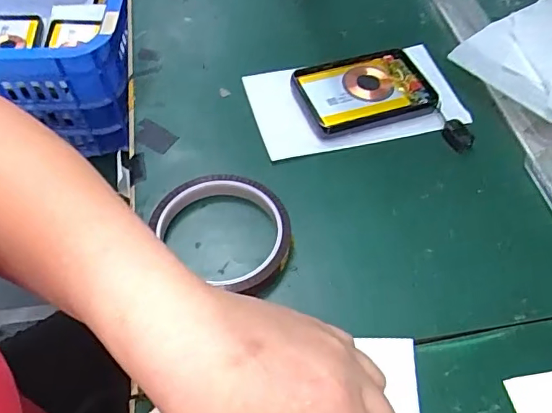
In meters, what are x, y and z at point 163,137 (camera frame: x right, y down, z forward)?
(-0.089, -0.055, 0.387)

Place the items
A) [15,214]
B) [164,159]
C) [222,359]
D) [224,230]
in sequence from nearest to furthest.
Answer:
[222,359]
[15,214]
[224,230]
[164,159]

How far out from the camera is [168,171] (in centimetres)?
37.0

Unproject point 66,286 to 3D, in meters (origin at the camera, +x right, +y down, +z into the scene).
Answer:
(-0.096, 0.037, 0.224)

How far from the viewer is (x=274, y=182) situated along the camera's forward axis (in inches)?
14.24

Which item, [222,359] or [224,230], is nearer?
[222,359]

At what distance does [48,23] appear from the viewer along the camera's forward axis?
637mm

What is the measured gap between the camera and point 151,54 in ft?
1.452

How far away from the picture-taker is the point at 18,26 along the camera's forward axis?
2.031 feet

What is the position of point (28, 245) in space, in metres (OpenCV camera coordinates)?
(-0.119, 0.019, 0.235)

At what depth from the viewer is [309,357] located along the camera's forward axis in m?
0.204

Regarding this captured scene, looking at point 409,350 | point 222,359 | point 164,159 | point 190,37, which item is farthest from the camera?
point 190,37

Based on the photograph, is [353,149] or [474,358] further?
[353,149]

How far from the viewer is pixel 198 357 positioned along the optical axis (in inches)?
7.63

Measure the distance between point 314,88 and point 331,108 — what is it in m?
0.026

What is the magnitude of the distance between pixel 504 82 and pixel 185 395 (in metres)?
0.340

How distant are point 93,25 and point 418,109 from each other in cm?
45.0

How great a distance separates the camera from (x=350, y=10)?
48.0 centimetres

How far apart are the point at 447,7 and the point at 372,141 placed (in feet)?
0.667

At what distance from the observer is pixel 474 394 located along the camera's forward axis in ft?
0.900

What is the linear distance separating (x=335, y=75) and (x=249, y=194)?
139 mm

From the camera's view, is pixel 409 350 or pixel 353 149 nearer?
pixel 409 350

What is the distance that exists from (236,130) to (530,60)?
24.3cm
